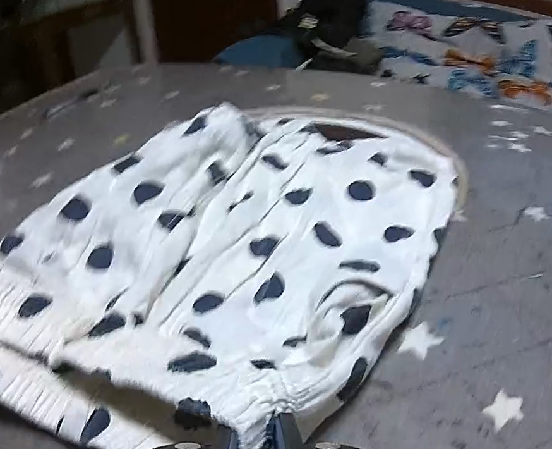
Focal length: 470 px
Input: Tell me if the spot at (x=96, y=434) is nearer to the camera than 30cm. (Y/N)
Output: Y
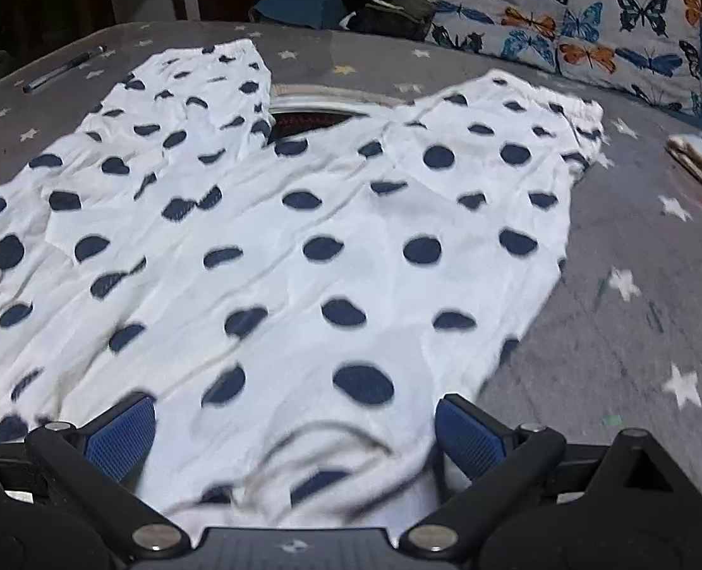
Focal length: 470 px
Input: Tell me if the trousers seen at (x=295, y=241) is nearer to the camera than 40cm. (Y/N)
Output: Y
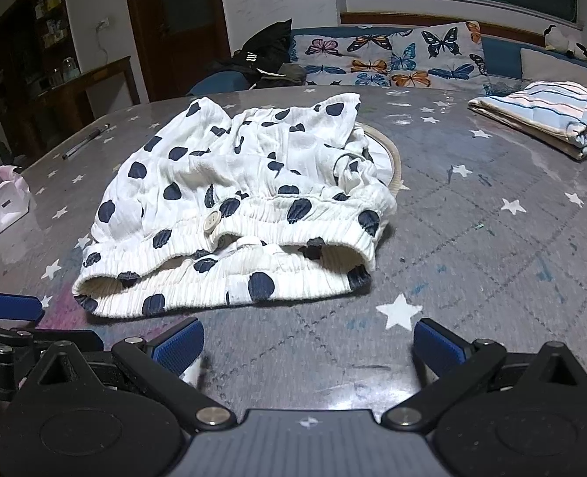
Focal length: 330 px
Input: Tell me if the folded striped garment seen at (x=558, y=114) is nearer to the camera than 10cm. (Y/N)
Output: N
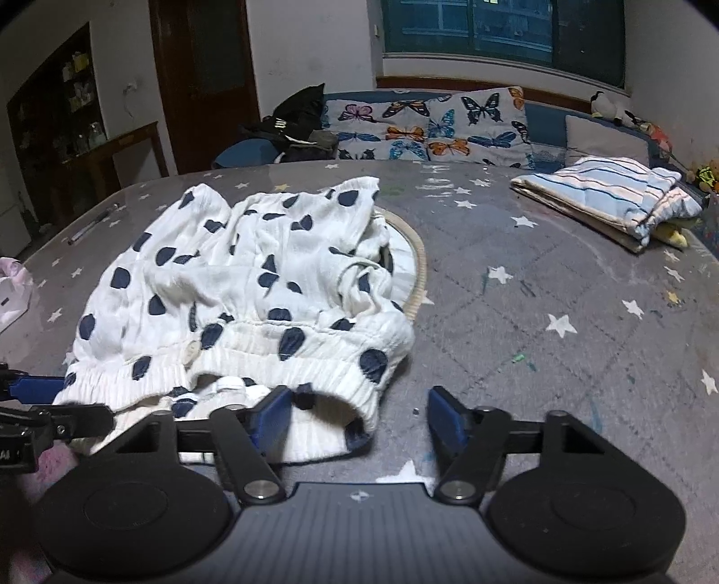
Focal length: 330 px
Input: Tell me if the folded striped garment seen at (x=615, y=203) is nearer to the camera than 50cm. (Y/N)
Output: Y
